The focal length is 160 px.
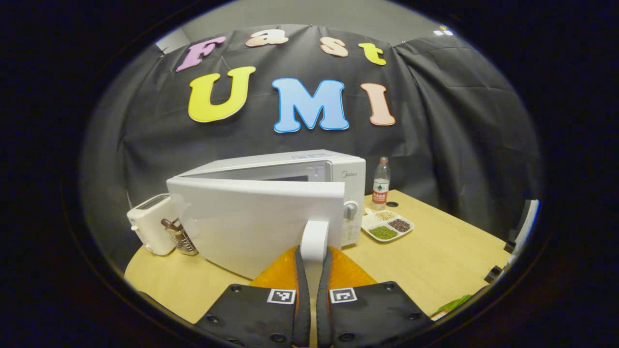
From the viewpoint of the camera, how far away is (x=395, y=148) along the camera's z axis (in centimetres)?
79.1

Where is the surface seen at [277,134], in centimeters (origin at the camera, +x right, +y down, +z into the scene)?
(-14.2, -21.2, 64.7)

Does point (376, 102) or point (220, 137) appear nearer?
point (220, 137)

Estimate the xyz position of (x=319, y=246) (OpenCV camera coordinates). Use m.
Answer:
(0.008, 0.066, 0.118)

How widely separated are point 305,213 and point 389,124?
0.880m

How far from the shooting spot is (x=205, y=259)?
0.312 metres

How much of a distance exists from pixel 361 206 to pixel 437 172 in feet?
3.036

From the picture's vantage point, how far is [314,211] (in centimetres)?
14.2

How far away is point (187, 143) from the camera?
20.53 inches

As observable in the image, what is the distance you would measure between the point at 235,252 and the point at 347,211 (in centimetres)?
24.8

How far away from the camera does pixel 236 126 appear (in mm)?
586

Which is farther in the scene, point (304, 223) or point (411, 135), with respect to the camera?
point (411, 135)

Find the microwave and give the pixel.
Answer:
[309, 167]

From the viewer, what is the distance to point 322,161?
1.040 ft

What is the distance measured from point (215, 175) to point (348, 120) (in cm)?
68.0

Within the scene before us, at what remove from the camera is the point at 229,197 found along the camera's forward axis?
0.153 m

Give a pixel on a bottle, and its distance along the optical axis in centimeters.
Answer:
[380, 182], 56.0 centimeters

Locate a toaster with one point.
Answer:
(150, 224)

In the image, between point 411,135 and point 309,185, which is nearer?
point 309,185

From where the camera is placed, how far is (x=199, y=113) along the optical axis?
1.694 feet
